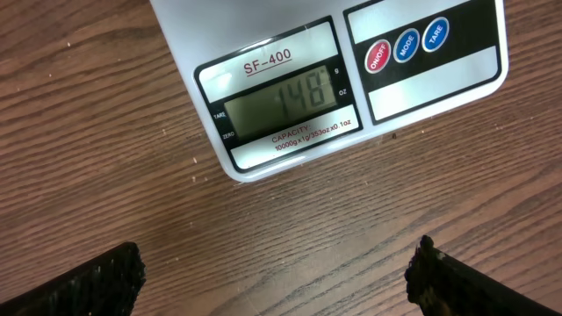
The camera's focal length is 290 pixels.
Tell me the distance from the viewpoint to the scale. Use mm.

~135mm

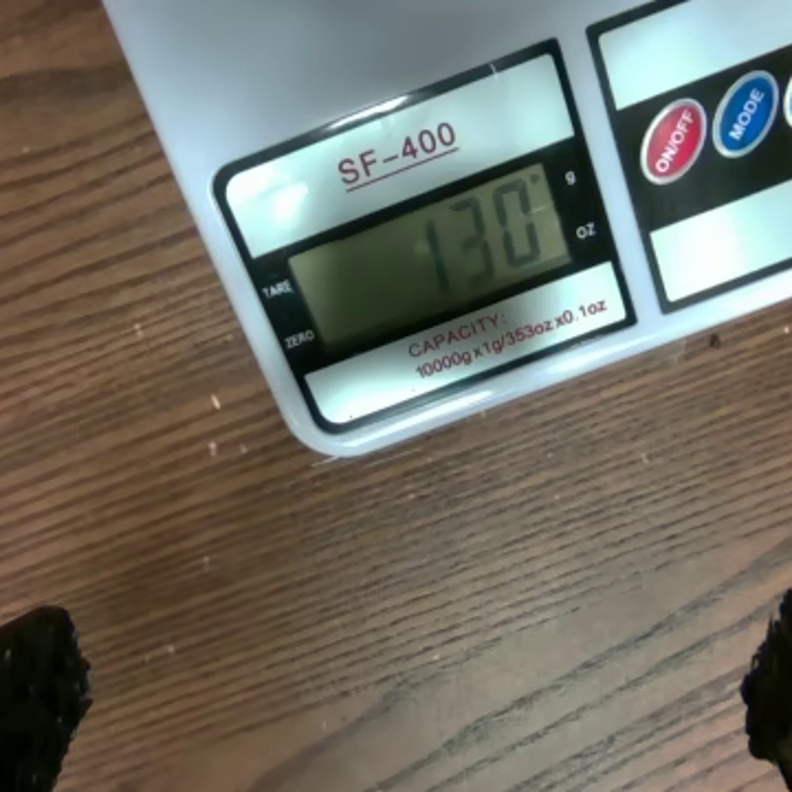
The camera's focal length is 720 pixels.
Tell me the distance from the viewpoint to the scale. Use mm.

~135mm

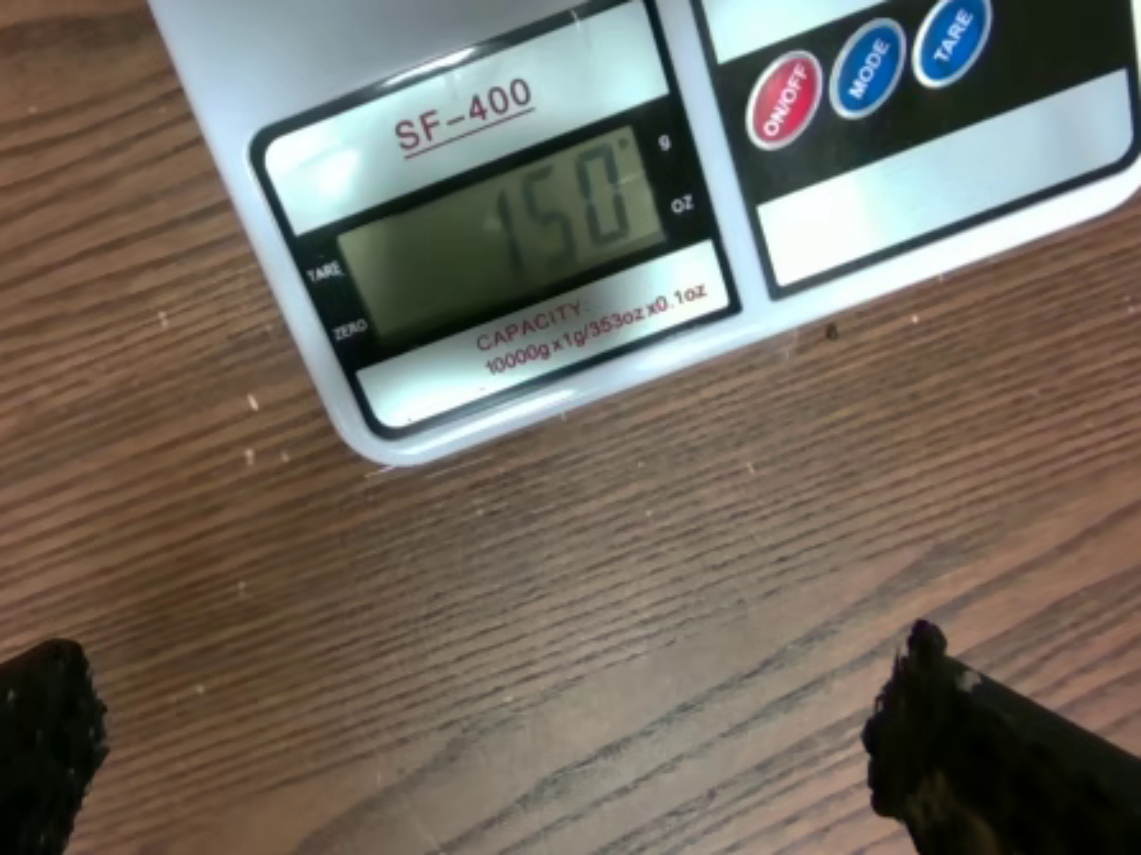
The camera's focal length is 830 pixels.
Tell me the distance from the viewpoint to the scale. Use mm.

~135mm

